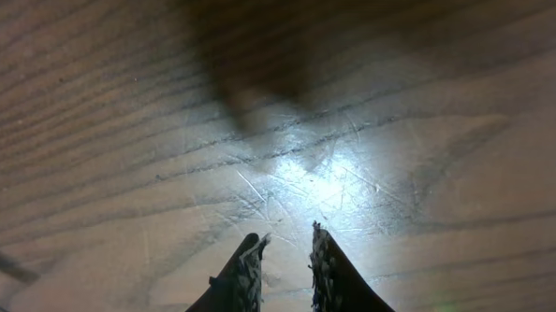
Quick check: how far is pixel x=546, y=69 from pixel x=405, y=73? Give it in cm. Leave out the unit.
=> 4.2
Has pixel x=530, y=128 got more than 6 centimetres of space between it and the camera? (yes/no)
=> yes
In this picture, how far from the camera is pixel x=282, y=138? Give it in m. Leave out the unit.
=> 0.108
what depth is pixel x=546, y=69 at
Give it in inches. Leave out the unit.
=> 3.6
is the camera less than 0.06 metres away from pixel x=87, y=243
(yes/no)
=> no
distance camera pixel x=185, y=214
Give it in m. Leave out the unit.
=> 0.128
